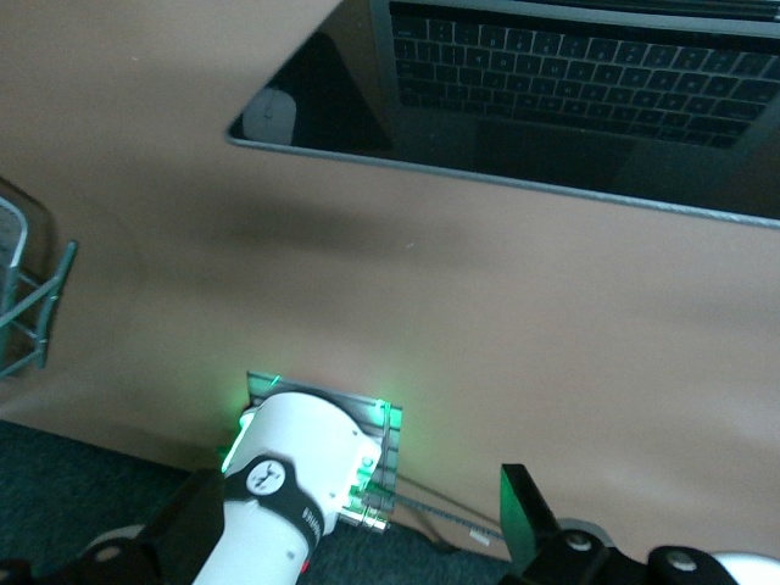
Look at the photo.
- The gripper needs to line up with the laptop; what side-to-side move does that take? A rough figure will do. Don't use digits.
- one hundred seventy-four millimetres to the right
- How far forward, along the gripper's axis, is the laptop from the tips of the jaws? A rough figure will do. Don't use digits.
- one hundred seventy-six millimetres
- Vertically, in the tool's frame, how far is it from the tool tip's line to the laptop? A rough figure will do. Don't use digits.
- one hundred eighty-two millimetres up
